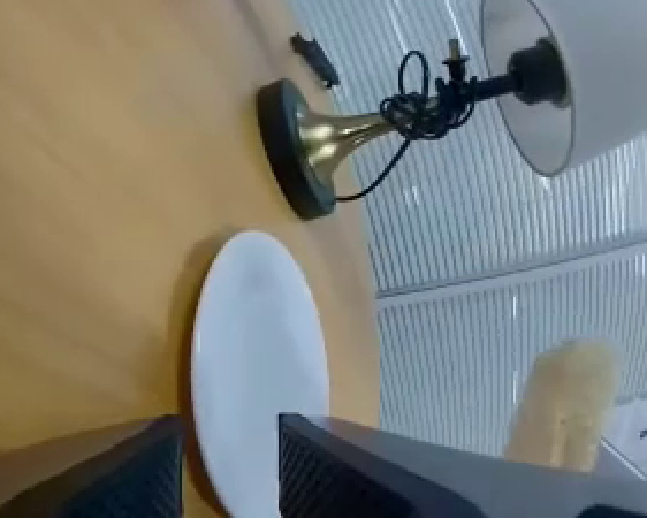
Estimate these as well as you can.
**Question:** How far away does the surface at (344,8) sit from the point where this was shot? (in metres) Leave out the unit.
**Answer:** 0.716

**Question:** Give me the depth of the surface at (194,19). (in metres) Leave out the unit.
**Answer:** 0.195

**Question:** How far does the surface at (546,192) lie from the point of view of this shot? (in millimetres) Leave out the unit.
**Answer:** 809

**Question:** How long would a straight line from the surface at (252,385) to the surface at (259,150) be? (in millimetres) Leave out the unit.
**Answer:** 167

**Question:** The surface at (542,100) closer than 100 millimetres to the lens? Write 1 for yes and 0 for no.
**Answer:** 0

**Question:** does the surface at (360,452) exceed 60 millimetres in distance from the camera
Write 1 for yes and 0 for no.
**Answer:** 1

